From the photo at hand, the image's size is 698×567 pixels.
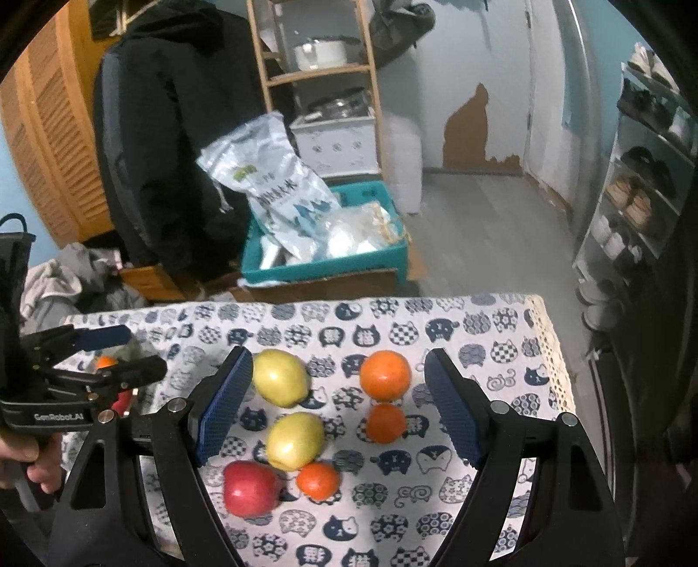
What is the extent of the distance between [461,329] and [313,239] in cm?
37.5

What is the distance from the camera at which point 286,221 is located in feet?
1.921

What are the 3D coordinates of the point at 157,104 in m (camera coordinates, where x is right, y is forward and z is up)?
(-0.416, 0.415, 0.413)

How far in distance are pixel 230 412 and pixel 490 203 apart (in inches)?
57.90

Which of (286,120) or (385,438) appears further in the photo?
(286,120)

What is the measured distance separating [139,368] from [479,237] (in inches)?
46.74

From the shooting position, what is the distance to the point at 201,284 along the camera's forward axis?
3.377 ft

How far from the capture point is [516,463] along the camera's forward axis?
0.048 metres

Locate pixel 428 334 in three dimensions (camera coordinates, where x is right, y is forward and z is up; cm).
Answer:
(12.6, 35.4, -7.3)

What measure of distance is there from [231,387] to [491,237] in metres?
1.198

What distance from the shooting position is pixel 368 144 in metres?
0.640

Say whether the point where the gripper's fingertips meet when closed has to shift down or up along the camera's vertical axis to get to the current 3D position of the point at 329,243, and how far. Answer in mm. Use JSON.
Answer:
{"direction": "up", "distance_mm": 120}

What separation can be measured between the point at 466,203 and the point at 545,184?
634mm

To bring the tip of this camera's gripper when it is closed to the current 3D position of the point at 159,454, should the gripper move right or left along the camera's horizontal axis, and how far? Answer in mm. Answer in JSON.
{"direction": "left", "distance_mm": 51}

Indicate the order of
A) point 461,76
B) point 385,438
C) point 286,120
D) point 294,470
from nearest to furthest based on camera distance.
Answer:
point 294,470, point 385,438, point 286,120, point 461,76

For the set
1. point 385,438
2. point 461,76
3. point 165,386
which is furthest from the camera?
point 461,76

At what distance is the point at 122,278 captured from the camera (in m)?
0.908

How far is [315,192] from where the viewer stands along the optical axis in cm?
64.2

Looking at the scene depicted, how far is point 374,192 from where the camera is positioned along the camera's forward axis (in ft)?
2.292

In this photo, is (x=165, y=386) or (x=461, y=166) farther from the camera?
(x=461, y=166)

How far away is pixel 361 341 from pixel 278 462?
7.85 inches

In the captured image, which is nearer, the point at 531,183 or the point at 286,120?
the point at 286,120

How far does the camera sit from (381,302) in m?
0.394

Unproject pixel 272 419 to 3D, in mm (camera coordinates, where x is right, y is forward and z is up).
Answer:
(-88, 323, -185)

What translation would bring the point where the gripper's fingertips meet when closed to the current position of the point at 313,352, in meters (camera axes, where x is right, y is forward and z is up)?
(-0.036, 0.251, -0.065)

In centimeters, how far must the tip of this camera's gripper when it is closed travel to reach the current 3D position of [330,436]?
23.3

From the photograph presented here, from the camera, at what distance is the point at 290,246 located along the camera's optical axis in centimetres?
58.6
